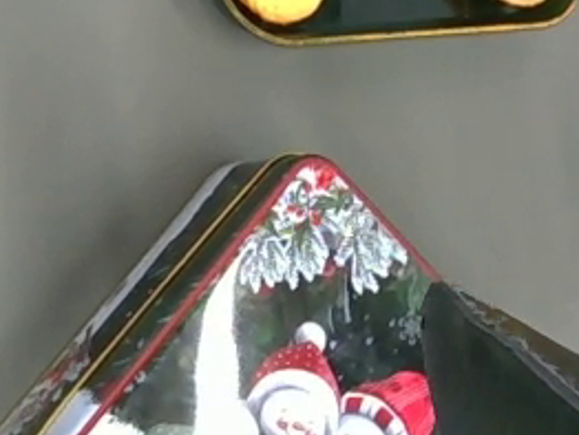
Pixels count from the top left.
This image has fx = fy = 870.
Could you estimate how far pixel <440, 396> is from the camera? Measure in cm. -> The range from the camera to pixel <440, 396> is 14.3 cm.
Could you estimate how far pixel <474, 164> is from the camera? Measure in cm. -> The range from the camera to pixel <474, 164> is 39.1 cm.
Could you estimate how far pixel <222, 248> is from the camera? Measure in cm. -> The range from the camera to pixel <222, 248> is 26.5 cm.
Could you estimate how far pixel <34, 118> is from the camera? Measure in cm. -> The range from the camera to pixel <34, 118> is 29.6 cm.
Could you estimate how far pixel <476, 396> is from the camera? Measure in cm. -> The range from the camera to pixel <476, 396> is 12.7 cm.
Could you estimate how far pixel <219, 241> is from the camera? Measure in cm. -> The range from the camera to pixel <219, 241> is 27.0 cm.
